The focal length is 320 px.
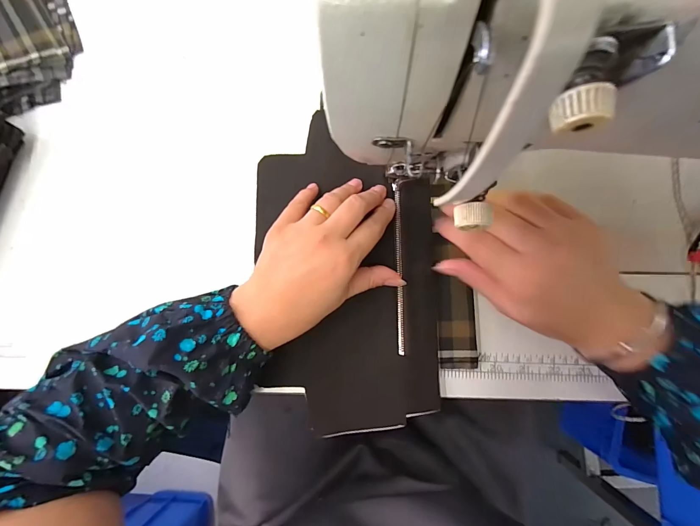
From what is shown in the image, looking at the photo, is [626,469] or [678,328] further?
[626,469]

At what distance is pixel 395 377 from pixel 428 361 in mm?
32

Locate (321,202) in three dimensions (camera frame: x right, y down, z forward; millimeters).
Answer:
(-23, -50, 264)

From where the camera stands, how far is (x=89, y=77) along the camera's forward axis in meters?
0.347

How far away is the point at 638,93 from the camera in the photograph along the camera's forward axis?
4.21 inches

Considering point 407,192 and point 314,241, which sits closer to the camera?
point 314,241

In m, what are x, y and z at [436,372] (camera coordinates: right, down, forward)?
(0.077, 0.097, 0.283)

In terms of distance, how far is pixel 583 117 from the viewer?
0.087 meters

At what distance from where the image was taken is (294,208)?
0.892ft

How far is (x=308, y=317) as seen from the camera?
0.832ft

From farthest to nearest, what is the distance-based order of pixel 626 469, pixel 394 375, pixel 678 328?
pixel 626 469 > pixel 394 375 > pixel 678 328

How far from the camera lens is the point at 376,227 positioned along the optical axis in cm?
26.5

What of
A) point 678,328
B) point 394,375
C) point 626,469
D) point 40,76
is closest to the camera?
point 678,328

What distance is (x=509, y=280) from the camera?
0.711 ft

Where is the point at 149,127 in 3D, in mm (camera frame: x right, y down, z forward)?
(-263, -177, 419)

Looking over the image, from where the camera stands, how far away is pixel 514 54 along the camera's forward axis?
99 millimetres

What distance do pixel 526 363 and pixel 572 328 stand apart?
0.075 m

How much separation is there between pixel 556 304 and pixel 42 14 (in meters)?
0.551

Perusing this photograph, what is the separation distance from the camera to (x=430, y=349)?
0.286 metres

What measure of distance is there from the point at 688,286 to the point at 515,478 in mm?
330

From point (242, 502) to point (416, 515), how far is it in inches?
10.46

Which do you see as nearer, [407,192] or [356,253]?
[356,253]

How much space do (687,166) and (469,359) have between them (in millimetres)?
260
